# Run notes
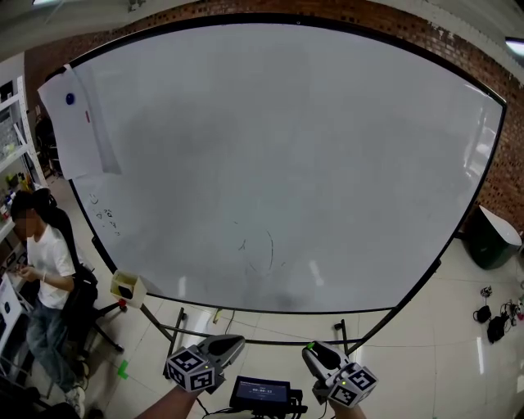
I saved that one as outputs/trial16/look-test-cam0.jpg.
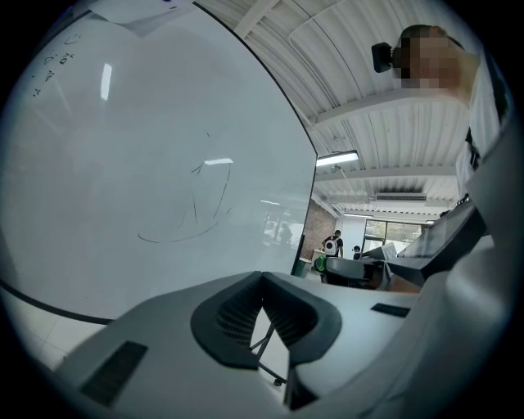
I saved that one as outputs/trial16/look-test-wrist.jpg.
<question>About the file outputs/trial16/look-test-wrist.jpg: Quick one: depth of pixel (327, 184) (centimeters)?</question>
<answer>357.3 cm</answer>
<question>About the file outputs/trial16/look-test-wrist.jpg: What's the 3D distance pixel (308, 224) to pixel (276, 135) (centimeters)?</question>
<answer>392.0 cm</answer>
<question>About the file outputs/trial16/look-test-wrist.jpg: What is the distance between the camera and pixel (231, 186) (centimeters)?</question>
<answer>32.3 cm</answer>
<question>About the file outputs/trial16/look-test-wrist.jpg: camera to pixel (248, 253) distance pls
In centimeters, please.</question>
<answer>40.5 cm</answer>
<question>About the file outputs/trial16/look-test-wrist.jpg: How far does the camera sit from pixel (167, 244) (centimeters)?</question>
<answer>21.1 cm</answer>
